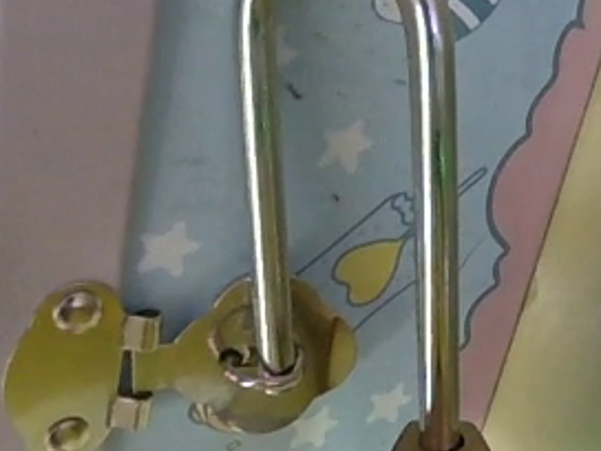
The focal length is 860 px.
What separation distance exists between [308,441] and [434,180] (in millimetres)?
52

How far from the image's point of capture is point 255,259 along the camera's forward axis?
3.94 inches

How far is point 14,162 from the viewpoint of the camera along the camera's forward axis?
0.088 meters

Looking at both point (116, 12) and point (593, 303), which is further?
point (593, 303)

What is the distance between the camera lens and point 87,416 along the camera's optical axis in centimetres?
10.4

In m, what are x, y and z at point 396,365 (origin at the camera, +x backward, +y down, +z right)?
(-0.122, 0.020, 0.014)

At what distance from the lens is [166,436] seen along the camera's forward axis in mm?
111

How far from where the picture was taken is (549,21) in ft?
0.347

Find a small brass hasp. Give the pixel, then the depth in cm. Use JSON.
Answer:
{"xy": [191, 372], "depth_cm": 10.7}

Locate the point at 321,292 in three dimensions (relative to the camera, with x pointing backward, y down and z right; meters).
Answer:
(-0.111, 0.009, 0.003)

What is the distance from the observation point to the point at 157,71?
0.293 feet

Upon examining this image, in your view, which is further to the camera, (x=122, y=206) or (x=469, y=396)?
(x=469, y=396)

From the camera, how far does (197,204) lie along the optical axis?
0.322ft

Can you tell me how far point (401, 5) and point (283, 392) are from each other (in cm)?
5.1

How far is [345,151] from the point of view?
104 millimetres

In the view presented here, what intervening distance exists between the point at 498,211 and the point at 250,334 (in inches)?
1.46

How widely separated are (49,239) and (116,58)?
0.066ft

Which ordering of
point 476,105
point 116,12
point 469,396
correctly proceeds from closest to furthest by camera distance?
point 116,12, point 476,105, point 469,396
